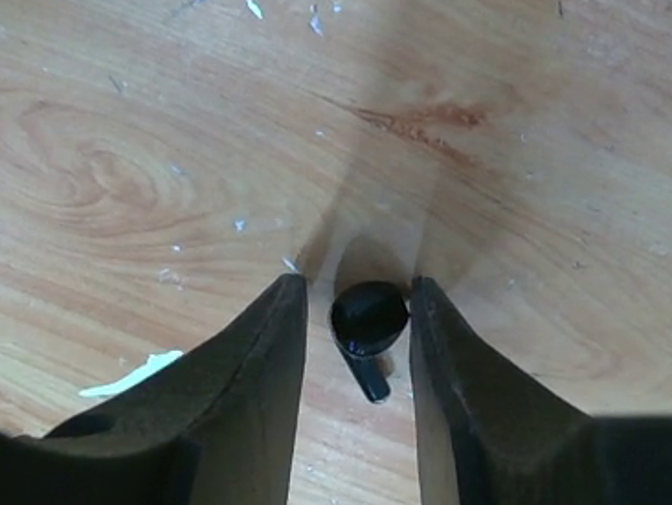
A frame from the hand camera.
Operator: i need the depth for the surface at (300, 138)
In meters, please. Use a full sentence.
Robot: The camera sees the surface at (300, 138) at a depth of 0.13 m.
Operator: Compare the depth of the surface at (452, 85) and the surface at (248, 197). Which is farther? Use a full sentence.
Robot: Of the surface at (452, 85) and the surface at (248, 197), the more remote from the camera is the surface at (248, 197).
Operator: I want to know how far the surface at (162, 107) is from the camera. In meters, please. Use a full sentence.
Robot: The surface at (162, 107) has a depth from the camera of 0.14 m.
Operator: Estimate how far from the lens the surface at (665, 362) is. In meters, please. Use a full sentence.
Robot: In this image, the depth of the surface at (665, 362) is roughly 0.15 m.
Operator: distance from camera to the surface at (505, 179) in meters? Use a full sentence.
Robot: From the viewpoint of this photo, the surface at (505, 179) is 0.13 m away.
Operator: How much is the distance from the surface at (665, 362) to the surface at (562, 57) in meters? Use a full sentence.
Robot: Going straight from the surface at (665, 362) to the surface at (562, 57) covers 0.07 m.
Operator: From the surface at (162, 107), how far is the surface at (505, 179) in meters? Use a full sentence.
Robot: Measured in 3D, the distance from the surface at (162, 107) to the surface at (505, 179) is 0.07 m.
